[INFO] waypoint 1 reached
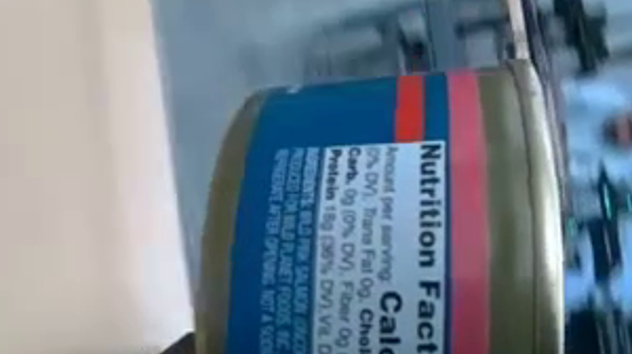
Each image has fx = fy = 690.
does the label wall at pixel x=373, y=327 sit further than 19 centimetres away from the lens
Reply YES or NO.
NO
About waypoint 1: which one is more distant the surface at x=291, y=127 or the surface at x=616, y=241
That's the surface at x=616, y=241.
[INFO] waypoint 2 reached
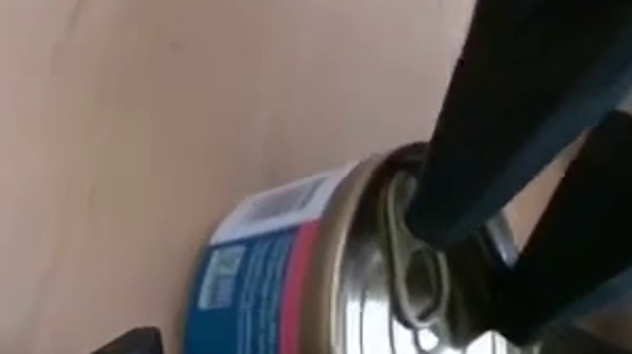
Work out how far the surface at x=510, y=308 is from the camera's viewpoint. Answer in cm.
Roughly 16.4 centimetres from the viewpoint.
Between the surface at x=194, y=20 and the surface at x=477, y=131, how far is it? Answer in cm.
My estimate is 6.9 centimetres.
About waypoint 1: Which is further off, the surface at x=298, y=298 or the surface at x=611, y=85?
The surface at x=611, y=85 is further.
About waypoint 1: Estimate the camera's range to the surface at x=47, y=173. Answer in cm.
Its depth is about 25.7 centimetres.
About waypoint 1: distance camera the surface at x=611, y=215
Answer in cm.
317.1 centimetres, roughly.
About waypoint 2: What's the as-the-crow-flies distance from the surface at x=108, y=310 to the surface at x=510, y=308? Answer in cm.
approx 9.4 centimetres
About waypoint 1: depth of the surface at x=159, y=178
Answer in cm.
Estimated at 32.2 centimetres.
